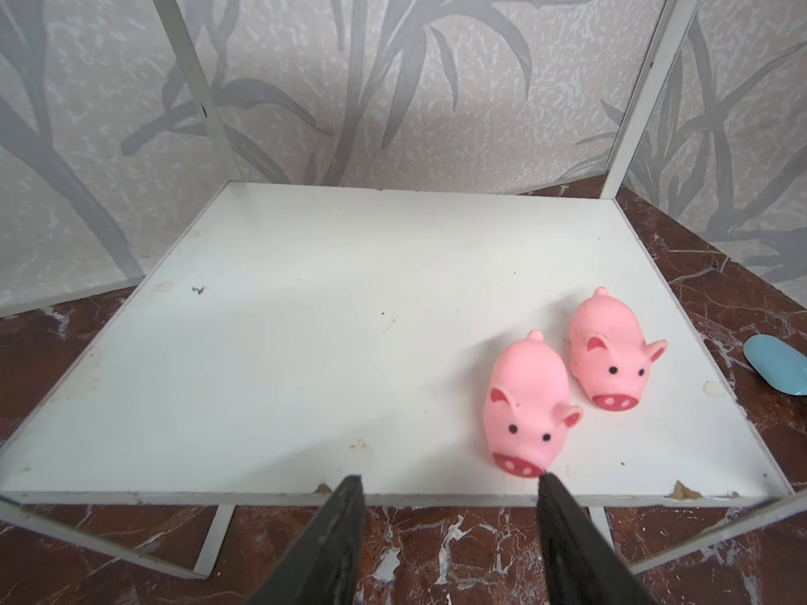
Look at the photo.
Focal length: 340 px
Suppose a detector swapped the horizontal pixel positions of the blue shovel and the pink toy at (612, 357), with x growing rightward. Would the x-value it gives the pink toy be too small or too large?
too large
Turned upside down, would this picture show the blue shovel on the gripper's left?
yes
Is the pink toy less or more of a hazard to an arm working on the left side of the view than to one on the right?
less
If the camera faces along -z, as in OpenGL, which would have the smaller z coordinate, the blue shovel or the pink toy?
the blue shovel
